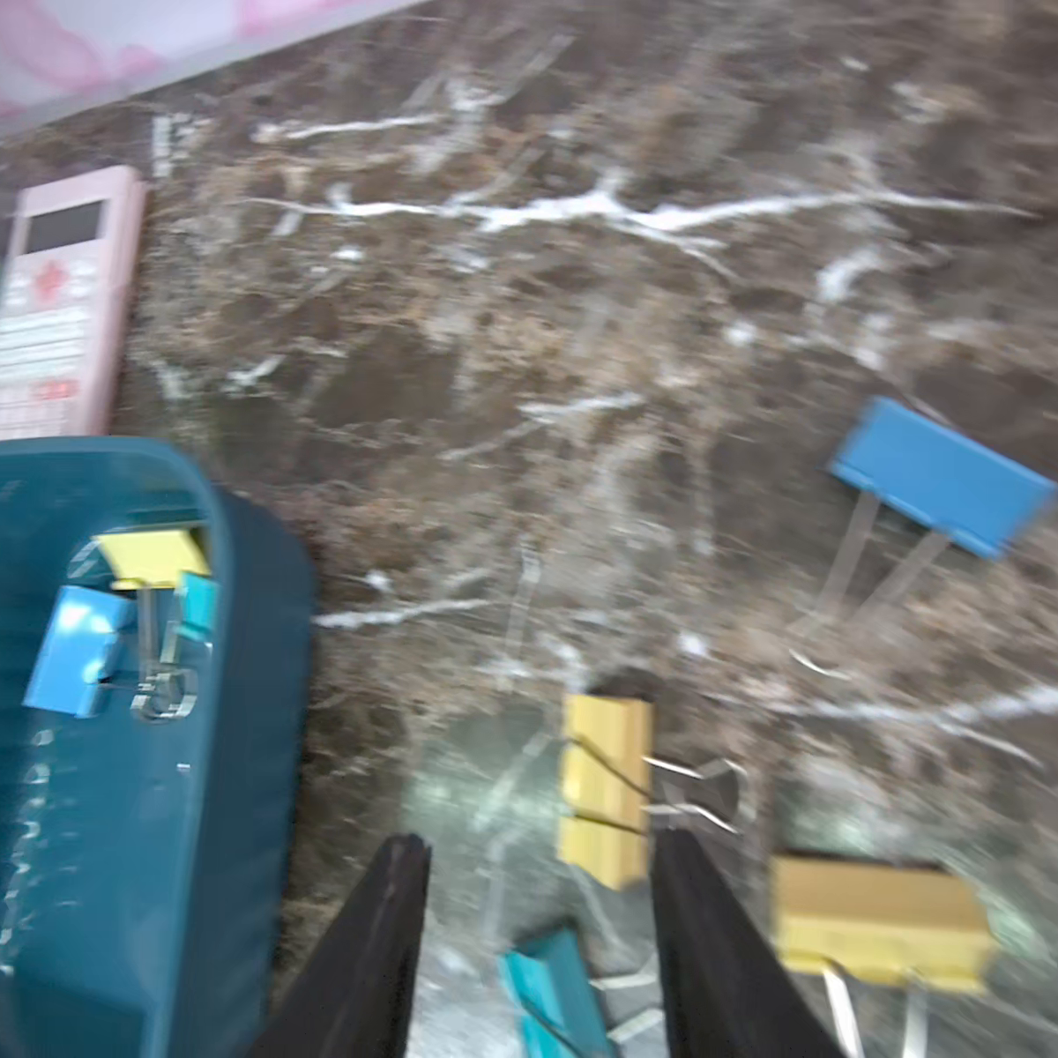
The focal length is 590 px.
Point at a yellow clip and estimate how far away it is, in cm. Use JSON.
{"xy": [897, 923], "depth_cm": 15.7}
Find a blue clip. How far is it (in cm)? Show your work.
Location: (567, 989)
Edges: (519, 1016), (593, 991)
Apparent size = √((593 - 519)² + (1016 - 991)²) = 78 px
True size ≈ 2.4 cm
Depth = focal length × true size / apparent size = 590 × 2.4 / 78 = 18.2 cm
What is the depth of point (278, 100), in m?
0.31
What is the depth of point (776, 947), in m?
0.18
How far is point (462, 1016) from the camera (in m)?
0.20
